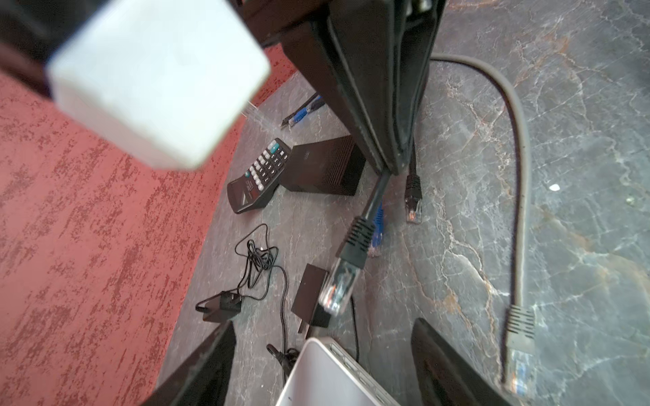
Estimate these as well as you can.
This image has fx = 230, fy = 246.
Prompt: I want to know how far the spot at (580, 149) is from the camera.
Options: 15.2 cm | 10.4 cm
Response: 15.2 cm

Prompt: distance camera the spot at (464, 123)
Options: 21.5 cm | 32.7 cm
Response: 21.5 cm

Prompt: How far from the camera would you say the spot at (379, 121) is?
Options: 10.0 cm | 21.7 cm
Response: 10.0 cm

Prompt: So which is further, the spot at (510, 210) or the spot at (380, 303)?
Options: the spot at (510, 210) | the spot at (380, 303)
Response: the spot at (380, 303)

